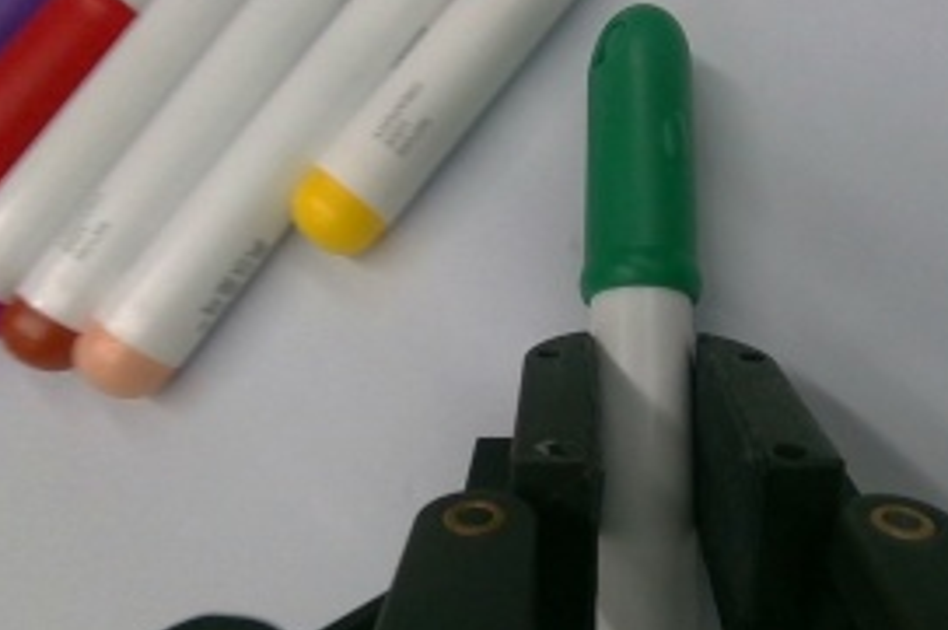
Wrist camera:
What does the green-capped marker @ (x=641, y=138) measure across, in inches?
Roughly 0.5 inches.
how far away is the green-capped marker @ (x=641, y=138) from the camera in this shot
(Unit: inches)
Its depth is about 3.8 inches.
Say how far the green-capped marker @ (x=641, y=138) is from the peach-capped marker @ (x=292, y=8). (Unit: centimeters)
They're about 7.0 centimeters apart.
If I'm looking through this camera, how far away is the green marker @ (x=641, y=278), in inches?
Roughly 3.6 inches.
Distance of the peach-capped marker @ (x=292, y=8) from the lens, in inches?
Estimated at 5.0 inches.
